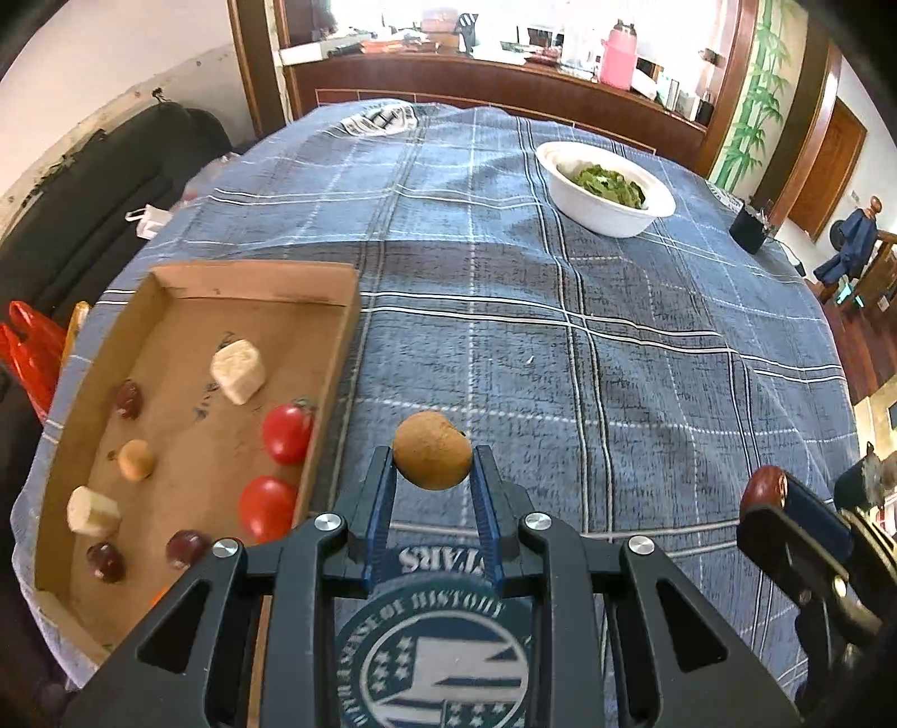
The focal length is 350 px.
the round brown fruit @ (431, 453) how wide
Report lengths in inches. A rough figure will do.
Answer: 1 in
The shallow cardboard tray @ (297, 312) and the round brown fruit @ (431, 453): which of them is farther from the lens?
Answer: the shallow cardboard tray
